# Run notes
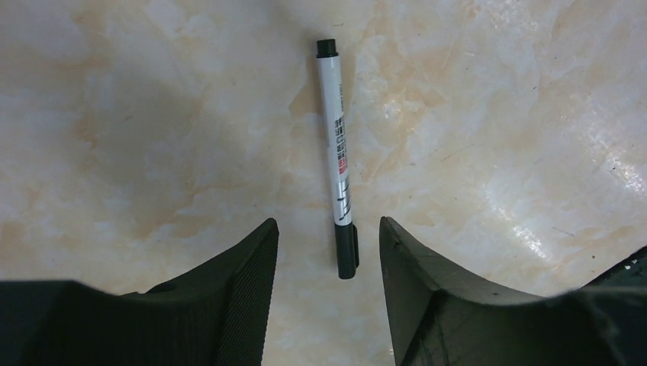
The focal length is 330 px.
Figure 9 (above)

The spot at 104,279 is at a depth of 0.210 m.
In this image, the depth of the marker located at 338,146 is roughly 0.171 m.
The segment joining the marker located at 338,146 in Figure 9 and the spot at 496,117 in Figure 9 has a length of 0.090 m.
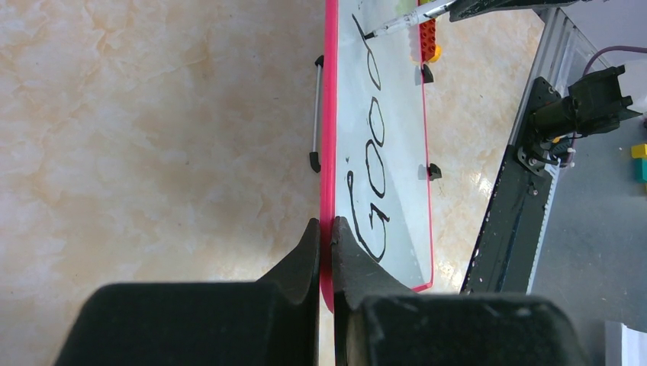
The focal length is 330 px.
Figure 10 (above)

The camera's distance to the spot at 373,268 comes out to 0.090 m.
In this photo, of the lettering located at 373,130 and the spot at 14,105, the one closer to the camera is the lettering located at 373,130.
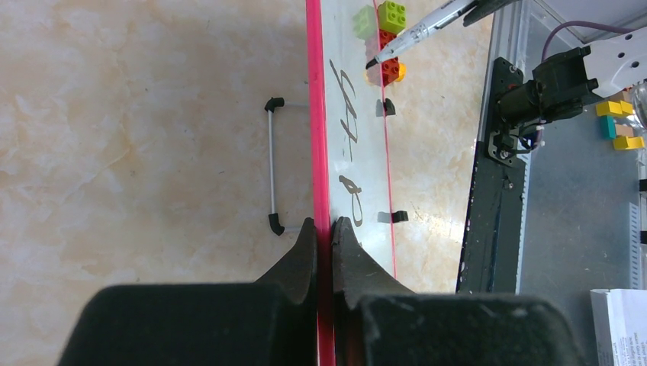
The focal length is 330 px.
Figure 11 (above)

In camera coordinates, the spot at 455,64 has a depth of 0.547 m.
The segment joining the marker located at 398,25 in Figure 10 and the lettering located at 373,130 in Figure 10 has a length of 0.072 m.
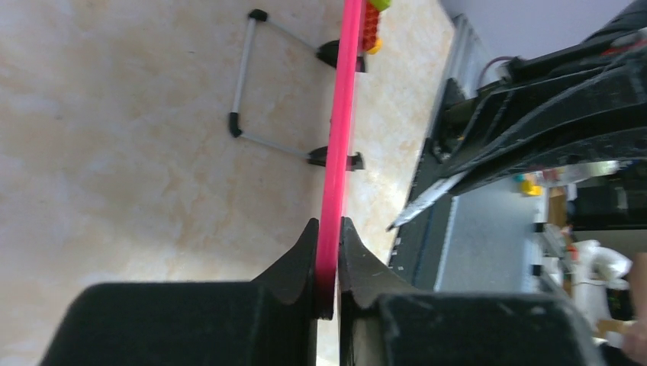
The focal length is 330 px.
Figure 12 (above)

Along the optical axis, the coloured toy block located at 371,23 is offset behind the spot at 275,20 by 0.080 m.
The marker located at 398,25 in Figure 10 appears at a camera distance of 0.220 m.
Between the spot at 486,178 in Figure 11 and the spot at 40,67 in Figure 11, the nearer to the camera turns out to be the spot at 40,67 in Figure 11.
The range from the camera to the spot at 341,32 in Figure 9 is 0.156 m.
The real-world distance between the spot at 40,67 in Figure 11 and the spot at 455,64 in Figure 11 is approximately 0.543 m.
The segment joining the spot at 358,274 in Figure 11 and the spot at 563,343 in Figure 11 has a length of 0.058 m.
